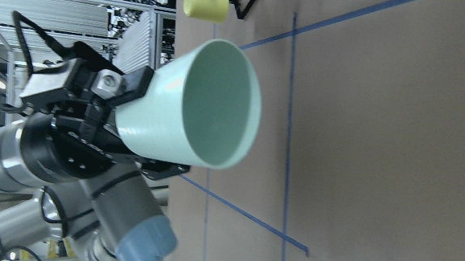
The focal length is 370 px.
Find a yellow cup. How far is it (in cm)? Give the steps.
Position in the image: (208, 5)
Endpoints: (183, 6), (228, 6)
Apparent size = 228 - 183 = 45 px
Physical size: about 10.1 cm
Distance = focal length * physical size / apparent size = 370 * 10.1 / 45 = 83.0 cm
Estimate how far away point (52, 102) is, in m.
0.290
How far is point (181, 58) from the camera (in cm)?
25.5
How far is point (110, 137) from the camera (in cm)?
30.7
